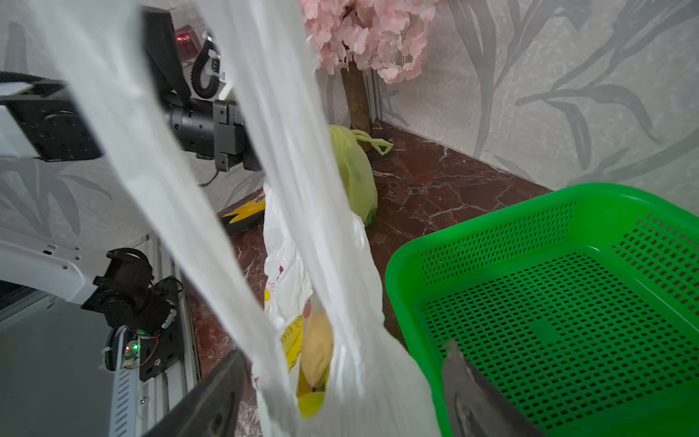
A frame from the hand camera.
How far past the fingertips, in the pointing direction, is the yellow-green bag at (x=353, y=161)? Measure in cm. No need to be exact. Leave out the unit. 40
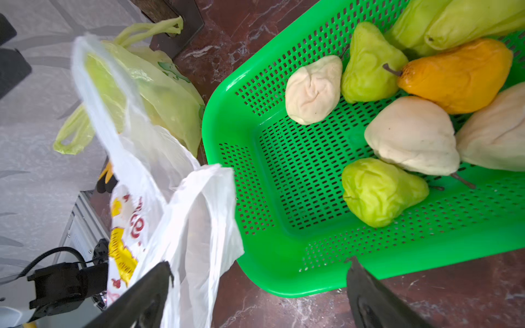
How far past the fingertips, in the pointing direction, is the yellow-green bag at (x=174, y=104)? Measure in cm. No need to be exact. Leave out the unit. 26
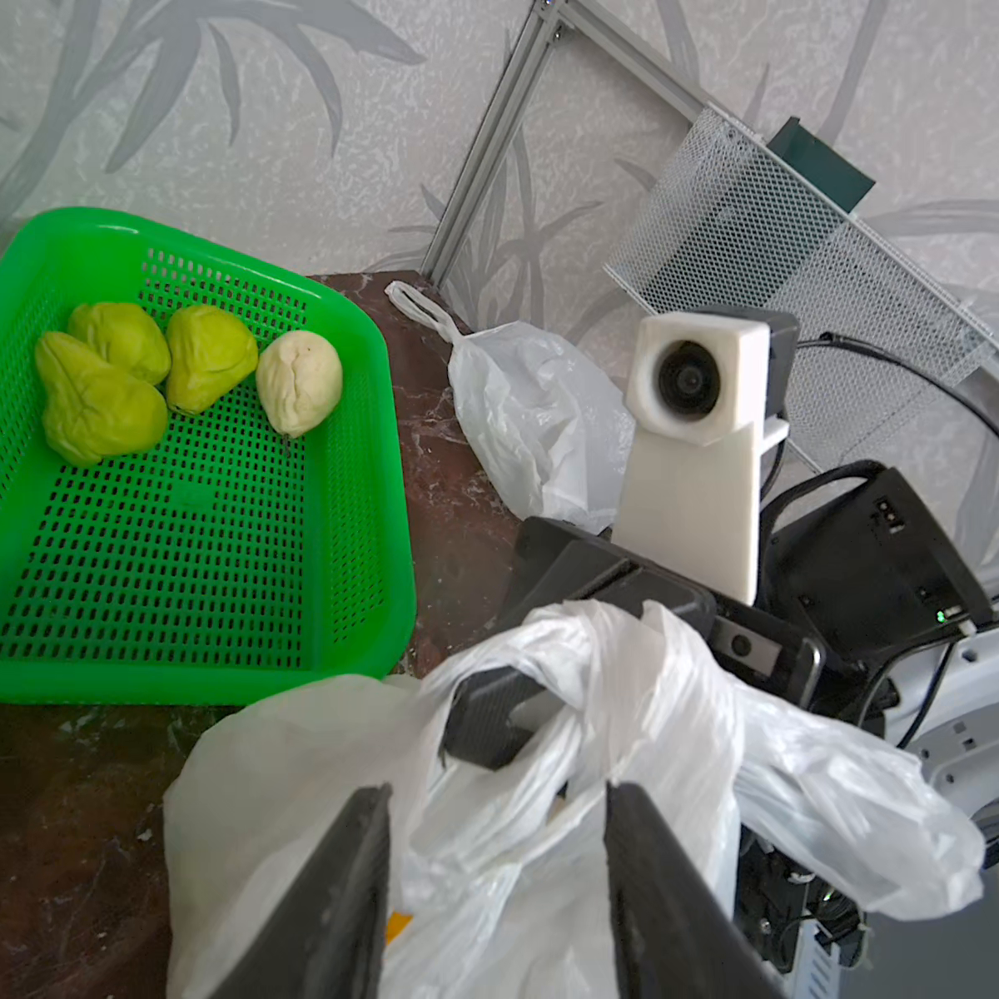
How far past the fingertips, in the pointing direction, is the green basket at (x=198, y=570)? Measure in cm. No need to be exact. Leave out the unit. 27
